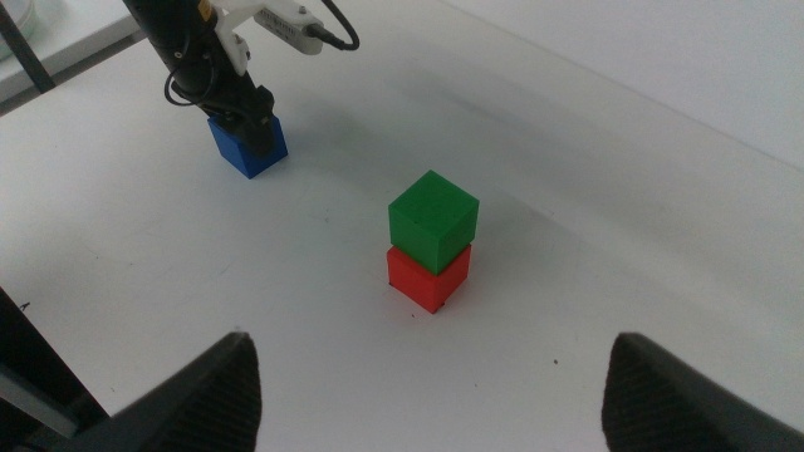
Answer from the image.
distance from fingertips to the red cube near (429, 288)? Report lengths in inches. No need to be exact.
13 inches
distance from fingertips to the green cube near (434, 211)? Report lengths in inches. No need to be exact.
12 inches
